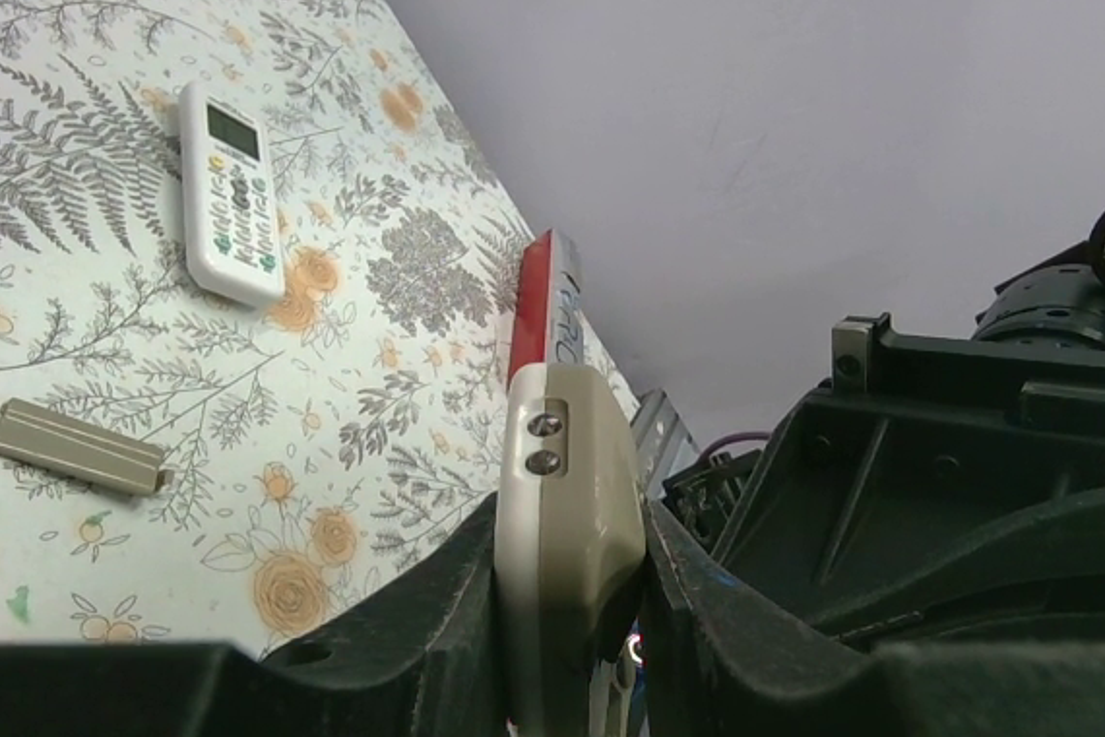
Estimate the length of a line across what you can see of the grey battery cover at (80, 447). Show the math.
Actual span ≈ 2.2 cm
Endpoints: (71, 477), (89, 424)
Apparent span = √((89 − 71)² + (477 − 424)²) = 56 px
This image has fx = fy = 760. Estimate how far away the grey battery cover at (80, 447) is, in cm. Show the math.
Depth = focal length × actual span ÷ apparent span = 760 × 2.2 ÷ 56 = 29.9 cm
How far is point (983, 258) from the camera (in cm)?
70.0
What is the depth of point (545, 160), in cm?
77.6
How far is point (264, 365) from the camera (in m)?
0.388
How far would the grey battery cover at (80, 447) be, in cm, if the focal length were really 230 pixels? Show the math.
Depth = focal length × actual span ÷ apparent span = 230 × 2.2 ÷ 56 = 9.0 cm
